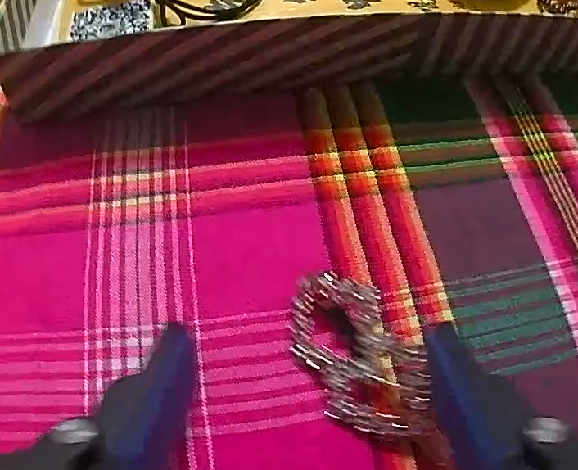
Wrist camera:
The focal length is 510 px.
depth from camera for the plaid cloth at column 237, row 250
Answer:
14.5 centimeters
Estimate the camera's range to the striped tray at column 352, row 54.
Answer:
16.5 centimeters
Please tell me the depth of the spot at pixel column 511, row 228 as seen from the camera.
Answer:
15.1 centimeters
What's the distance from my viewpoint to the spot at pixel column 270, row 440?
Answer:
11.8 centimeters
The spot at pixel column 295, row 286 — depth?
Answer:
14.0 centimeters
